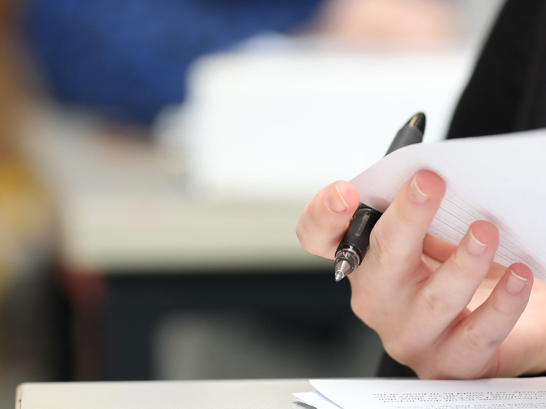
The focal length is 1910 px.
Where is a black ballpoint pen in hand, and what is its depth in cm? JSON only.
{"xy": [368, 213], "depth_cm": 106.0}
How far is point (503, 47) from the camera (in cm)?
143.6
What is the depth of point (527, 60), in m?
1.415
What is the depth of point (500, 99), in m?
1.413
